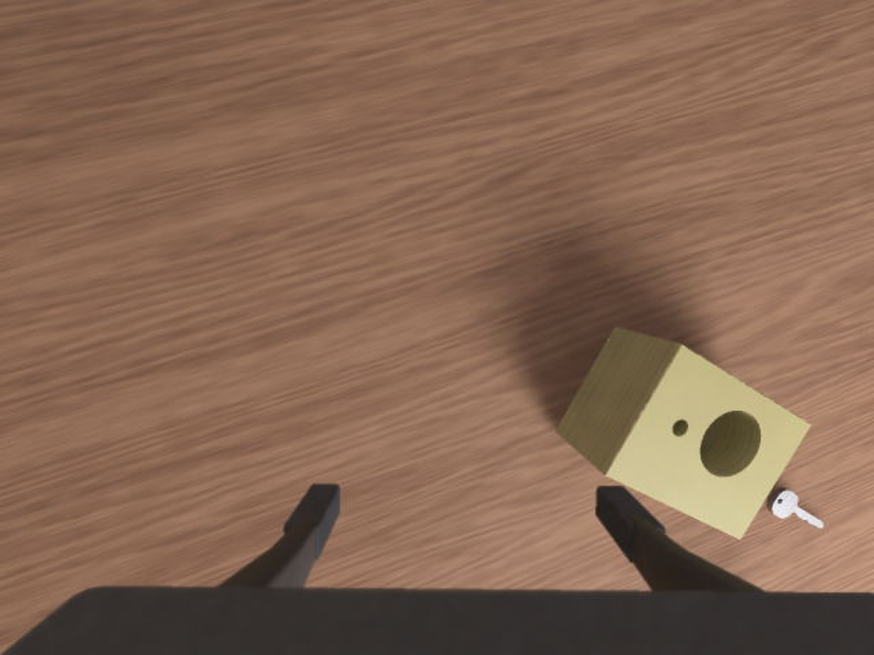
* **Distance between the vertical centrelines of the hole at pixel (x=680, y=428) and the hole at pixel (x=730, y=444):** 3.1 centimetres
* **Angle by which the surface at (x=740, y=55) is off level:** 0 deg
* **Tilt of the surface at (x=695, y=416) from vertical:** 90 deg
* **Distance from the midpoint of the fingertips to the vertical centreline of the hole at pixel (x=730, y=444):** 14.4 centimetres
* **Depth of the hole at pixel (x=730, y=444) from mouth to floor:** 2.0 centimetres
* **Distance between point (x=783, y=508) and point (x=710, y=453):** 11.4 centimetres
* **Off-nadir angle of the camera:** 14 deg
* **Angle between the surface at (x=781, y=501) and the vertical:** 87 deg
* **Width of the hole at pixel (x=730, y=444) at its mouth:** 3.5 centimetres
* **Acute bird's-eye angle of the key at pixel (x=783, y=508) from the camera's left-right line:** 31 deg
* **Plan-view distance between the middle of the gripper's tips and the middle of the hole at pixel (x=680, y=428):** 11.3 centimetres
